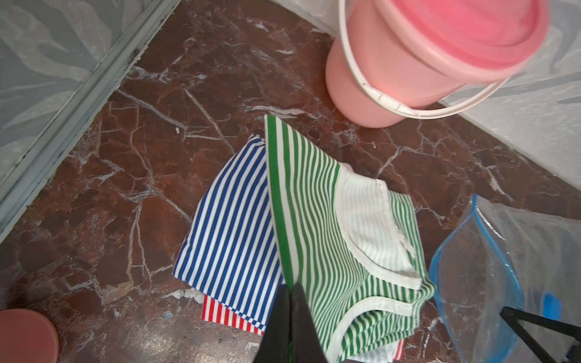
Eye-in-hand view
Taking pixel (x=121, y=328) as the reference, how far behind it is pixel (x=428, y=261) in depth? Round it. ~11 cm
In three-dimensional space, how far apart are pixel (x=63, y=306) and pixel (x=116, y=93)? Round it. ~26 cm
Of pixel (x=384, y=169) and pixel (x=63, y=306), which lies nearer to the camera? pixel (x=63, y=306)
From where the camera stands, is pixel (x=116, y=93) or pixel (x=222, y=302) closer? pixel (x=222, y=302)
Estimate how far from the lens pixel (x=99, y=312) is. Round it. ~24 cm
